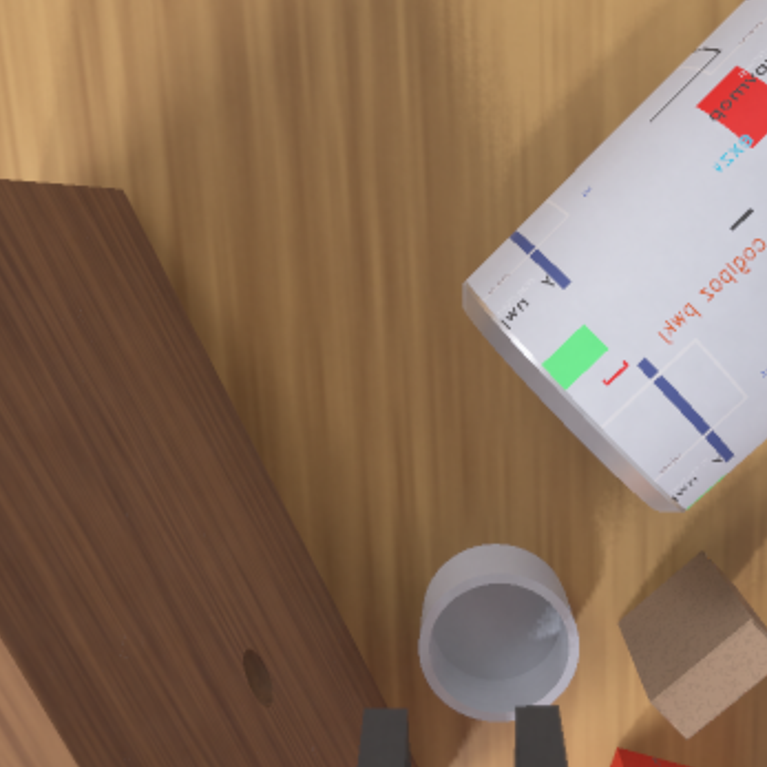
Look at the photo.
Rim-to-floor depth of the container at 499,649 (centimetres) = 1.9
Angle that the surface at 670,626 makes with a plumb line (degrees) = 0
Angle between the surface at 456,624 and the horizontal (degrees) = 0
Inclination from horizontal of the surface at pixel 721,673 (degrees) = 0
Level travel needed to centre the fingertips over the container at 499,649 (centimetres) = 5.3
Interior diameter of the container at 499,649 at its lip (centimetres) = 3.7
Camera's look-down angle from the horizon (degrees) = 80
